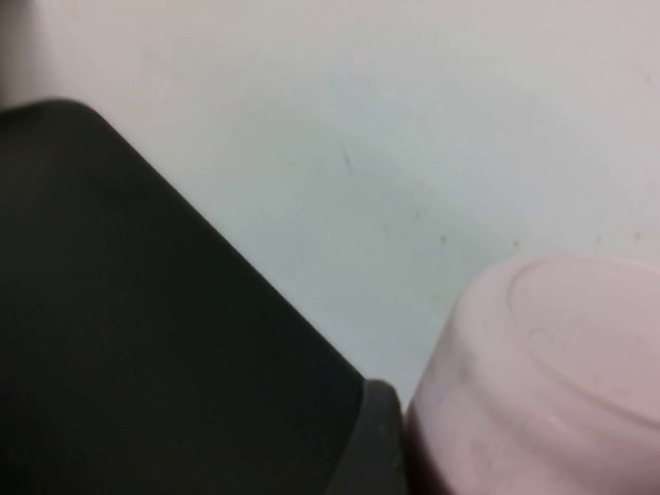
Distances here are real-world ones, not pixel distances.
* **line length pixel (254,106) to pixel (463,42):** 131 mm.
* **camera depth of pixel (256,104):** 342 mm.
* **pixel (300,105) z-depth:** 321 mm.
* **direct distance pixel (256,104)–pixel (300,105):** 33 mm.
